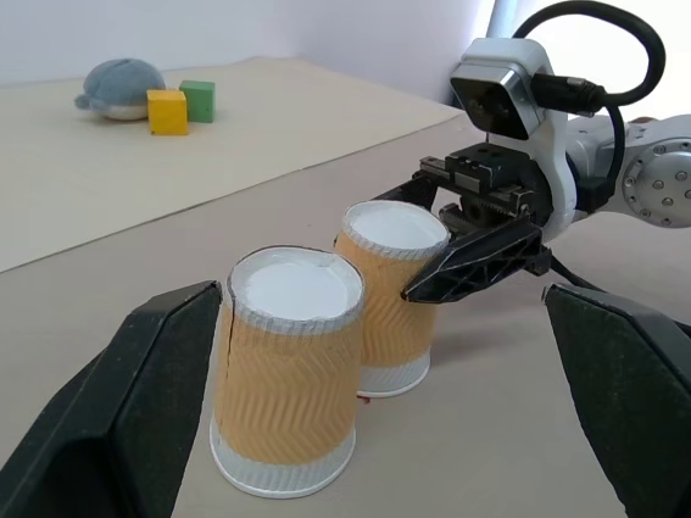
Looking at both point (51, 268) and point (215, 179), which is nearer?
point (51, 268)

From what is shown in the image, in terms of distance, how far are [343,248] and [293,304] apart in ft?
0.20

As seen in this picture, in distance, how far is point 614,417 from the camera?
0.08 meters

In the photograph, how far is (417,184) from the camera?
0.984 feet

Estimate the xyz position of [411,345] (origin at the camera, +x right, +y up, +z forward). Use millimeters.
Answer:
(34, -45, 247)

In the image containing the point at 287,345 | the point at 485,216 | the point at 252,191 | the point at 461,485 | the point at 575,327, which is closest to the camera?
the point at 575,327

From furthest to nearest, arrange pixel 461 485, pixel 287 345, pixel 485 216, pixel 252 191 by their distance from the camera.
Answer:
pixel 252 191
pixel 485 216
pixel 461 485
pixel 287 345

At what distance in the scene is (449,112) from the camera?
0.80 metres

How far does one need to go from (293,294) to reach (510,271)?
0.13 m

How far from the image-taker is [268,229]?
38.8 cm

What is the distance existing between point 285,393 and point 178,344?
4.54 inches

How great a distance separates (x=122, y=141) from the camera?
495 mm

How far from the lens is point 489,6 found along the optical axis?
4.327 ft

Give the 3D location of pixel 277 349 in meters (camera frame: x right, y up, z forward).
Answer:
(-0.025, -0.033, 0.176)

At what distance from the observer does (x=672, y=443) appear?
0.07 meters

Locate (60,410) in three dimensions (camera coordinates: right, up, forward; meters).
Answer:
(-0.037, -0.019, 0.060)

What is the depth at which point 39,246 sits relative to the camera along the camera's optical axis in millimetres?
325

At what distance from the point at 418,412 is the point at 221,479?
0.340 ft

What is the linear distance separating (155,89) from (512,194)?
45.6 cm

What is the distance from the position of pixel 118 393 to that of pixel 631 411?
0.246 ft

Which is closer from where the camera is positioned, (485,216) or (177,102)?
(485,216)

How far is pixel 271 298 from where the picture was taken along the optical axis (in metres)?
0.18

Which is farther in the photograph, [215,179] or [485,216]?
[215,179]
